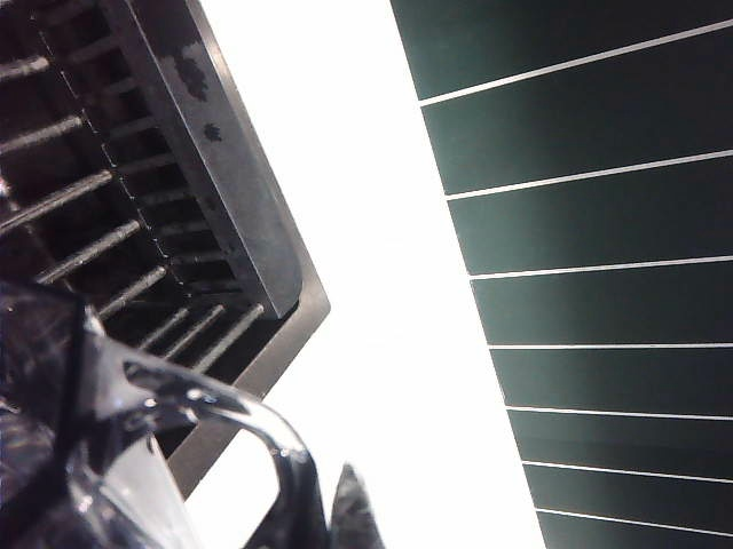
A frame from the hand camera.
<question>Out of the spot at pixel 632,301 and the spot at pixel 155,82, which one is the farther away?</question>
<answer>spot at pixel 632,301</answer>
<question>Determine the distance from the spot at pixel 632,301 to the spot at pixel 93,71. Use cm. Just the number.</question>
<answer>38.9</answer>
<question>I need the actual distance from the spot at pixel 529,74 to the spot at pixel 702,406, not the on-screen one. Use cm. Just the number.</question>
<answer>30.6</answer>
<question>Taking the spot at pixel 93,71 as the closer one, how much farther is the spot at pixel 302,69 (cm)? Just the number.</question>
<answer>9.3</answer>
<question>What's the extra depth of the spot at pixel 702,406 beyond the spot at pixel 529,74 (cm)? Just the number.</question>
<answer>8.5</answer>
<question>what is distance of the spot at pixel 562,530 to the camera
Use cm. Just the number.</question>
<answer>58.1</answer>
